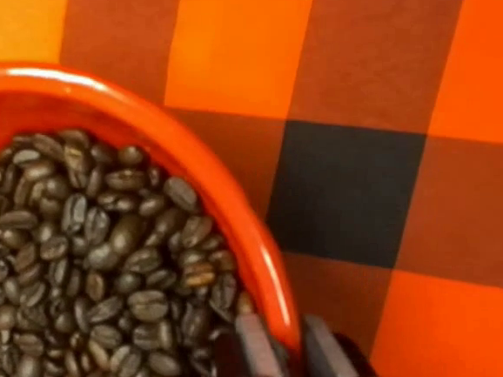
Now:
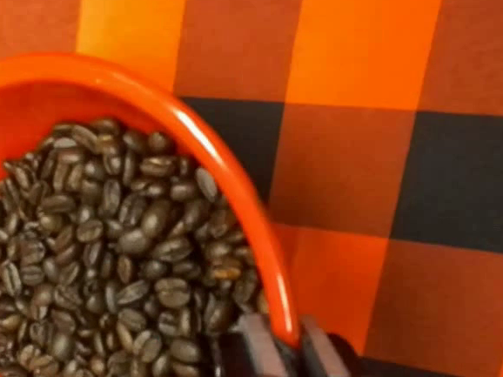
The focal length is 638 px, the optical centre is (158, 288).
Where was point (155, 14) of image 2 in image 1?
[39, 12]
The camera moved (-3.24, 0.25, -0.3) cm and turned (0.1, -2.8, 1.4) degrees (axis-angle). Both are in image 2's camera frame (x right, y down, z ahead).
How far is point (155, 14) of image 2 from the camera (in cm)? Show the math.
Match in image 1: (39, 12)
Lens distortion: small
Corrected for the turn = (39, 12) rotated by (-0.1, 2.8, -1.4) degrees = (64, 18)
Parallax in x = 64 − 155 = -91 px
Pixels from centre = 64 − 158 = -94 px
Depth = (focal length × move right − pixels from centre × move ahead) / parallax = (638 × (-3.24) − (-94) × (-0.3)) / (-91) = (-2067.12 − 28.2) / (-91) = -2095.32 / (-91) = 23.0 cm
